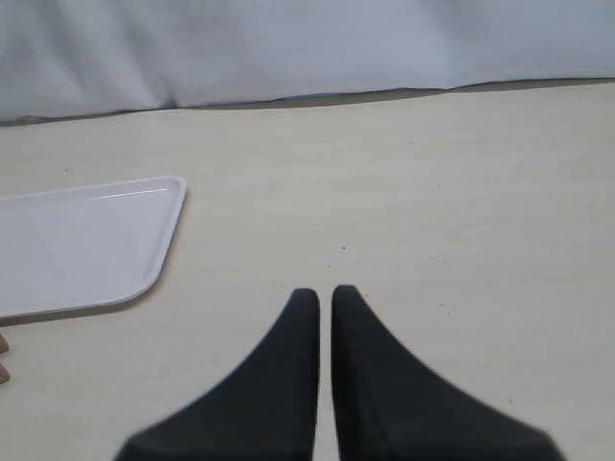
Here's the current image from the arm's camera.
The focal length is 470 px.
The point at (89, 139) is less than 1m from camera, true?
yes
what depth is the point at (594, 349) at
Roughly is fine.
about 0.31m
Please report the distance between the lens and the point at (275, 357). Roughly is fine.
about 0.08m
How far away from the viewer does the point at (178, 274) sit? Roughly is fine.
about 0.41m
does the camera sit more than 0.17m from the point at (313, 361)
no
